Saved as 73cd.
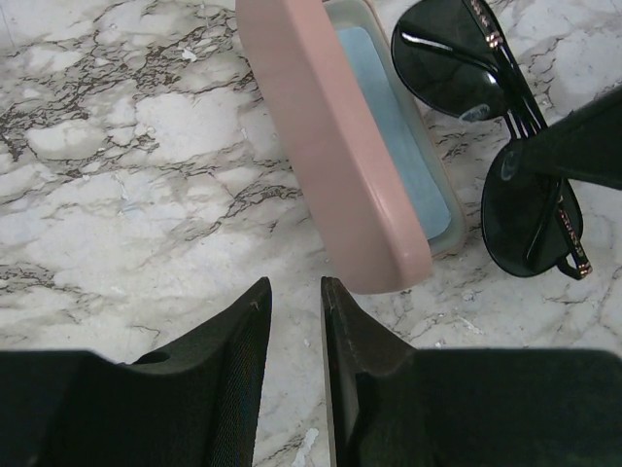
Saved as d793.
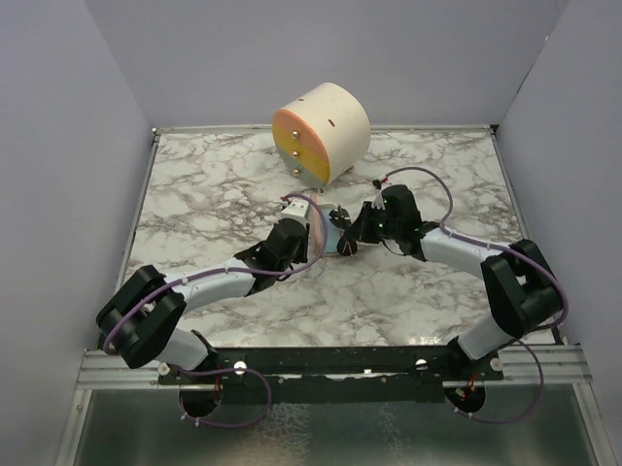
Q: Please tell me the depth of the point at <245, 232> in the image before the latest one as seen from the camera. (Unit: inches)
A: 8.4 inches
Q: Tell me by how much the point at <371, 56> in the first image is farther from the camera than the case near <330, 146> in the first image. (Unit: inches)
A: 3.4 inches
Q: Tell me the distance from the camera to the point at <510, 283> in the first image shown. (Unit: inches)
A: 9.0 inches
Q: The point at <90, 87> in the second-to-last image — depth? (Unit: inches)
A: 8.4 inches
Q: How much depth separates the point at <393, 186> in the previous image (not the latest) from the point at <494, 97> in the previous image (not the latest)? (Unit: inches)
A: 1.0 inches
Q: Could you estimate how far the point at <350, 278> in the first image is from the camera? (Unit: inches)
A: 6.8 inches
